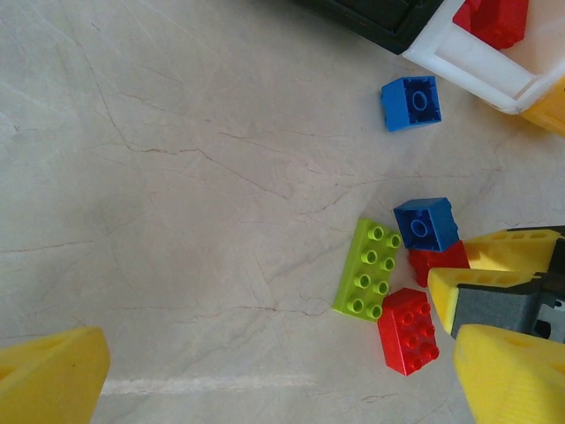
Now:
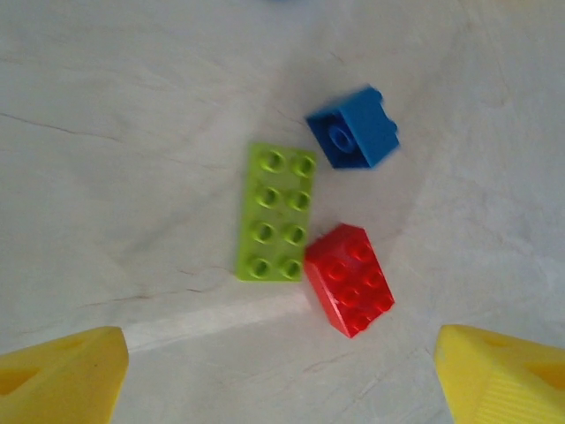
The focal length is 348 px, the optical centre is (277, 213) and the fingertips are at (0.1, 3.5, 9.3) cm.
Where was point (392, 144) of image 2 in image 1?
[454, 238]
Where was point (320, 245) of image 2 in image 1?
[393, 299]
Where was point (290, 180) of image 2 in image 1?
[384, 248]
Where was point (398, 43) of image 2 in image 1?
[455, 172]
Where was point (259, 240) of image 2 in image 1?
[359, 285]
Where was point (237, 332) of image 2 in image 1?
[325, 353]
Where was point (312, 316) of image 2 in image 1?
[374, 355]
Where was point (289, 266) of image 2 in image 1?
[373, 309]
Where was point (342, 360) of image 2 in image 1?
[389, 399]
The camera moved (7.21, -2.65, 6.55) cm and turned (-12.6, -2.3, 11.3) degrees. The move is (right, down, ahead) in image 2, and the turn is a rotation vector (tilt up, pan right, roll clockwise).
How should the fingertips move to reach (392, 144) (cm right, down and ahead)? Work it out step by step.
Same point in image 1: (454, 238)
Lens distortion: small
Corrected for the turn = (454, 238) rotated by (12.6, 2.3, -11.3) degrees = (469, 123)
Disparity in x = 469 - 392 = 77 px
Pixels from centre = 469 - 277 = 192 px
Depth = (focal length × move right - pixels from centre × move ahead) / disparity = (348 × 7.21 - 192 × 6.55) / 77 = (2509.08 - 1257.6) / 77 = 1251.48 / 77 = 16.3 cm
Right of the camera = (x - centre x) × depth / focal length = (392 - 277) × 16.3 / 348 = 5.4 cm
Down from the camera = (y - centre y) × depth / focal length = (144 - 213) × 16.3 / 348 = -3.2 cm
From the fingertips = (right, down, depth) - fingertips = (5.4, -3.2, 16.3) - (0.1, 3.5, 9.3) = (5.3, -6.7, 7.0) cm
Is that point where the fingertips would close? no
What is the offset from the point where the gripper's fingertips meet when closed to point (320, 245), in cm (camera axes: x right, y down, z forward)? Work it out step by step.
Same point in image 1: (393, 299)
Lens distortion: small
Corrected for the turn = (393, 299) rotated by (12.6, 2.3, -11.3) degrees = (413, 197)
Disparity in x = 413 - 320 = 93 px
Pixels from centre = 413 - 277 = 136 px
Depth = (focal length × move right - pixels from centre × move ahead) / disparity = (348 × 7.21 - 136 × 6.55) / 93 = (2509.08 - 890.8) / 93 = 1618.28 / 93 = 17.4 cm
Right of the camera = (x - centre x) × depth / focal length = (320 - 277) × 17.4 / 348 = 2.1 cm
Down from the camera = (y - centre y) × depth / focal length = (245 - 213) × 17.4 / 348 = 1.6 cm
From the fingertips = (right, down, depth) - fingertips = (2.1, 1.6, 17.4) - (0.1, 3.5, 9.3) = (2.0, -1.9, 8.1) cm
Is that point where the fingertips would close? no
